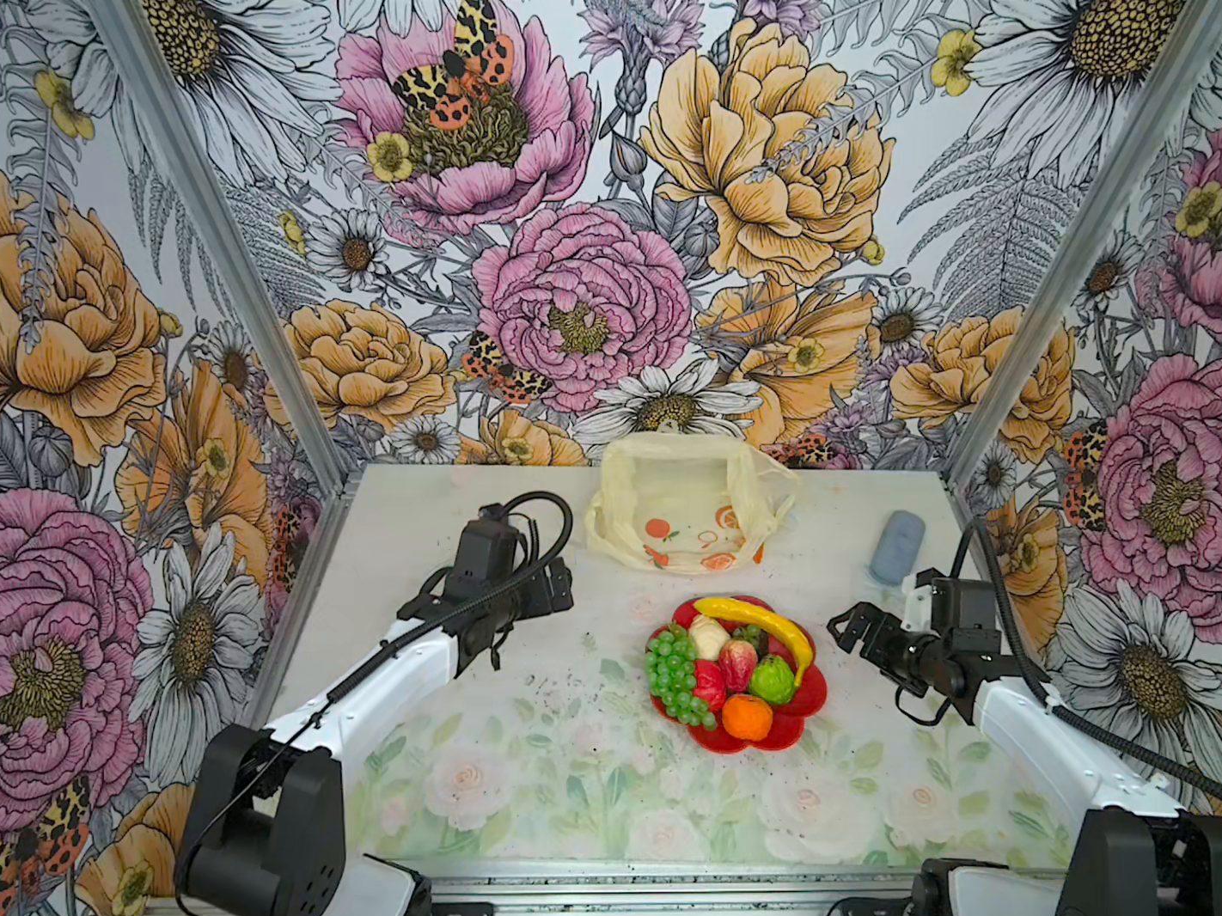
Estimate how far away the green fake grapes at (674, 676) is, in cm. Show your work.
Endpoints: (661, 628), (687, 723)
Actual size ≈ 13.6 cm
Size in the image = √((687 − 661)² + (723 − 628)²) = 98 px
Focal length ≈ 650 px
Distance from the camera = focal length × actual size / size in the image = 650 × 13.6 / 98 = 90.2 cm
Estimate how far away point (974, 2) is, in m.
0.738
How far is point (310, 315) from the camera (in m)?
1.022
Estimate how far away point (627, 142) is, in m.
0.845
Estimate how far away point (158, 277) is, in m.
0.803
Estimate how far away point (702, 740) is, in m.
0.862
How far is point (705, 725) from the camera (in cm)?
87.7
